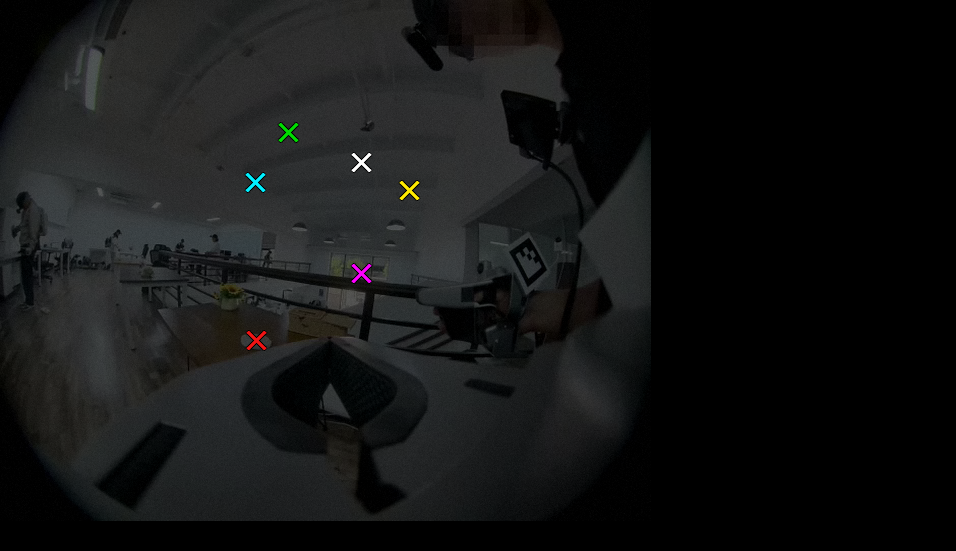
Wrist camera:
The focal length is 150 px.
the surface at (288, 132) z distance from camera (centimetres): 265
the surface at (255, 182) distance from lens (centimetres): 458
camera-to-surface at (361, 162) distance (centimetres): 342
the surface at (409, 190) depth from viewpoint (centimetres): 409
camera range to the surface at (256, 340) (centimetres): 59
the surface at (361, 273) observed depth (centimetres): 590
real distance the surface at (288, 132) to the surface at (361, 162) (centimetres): 188
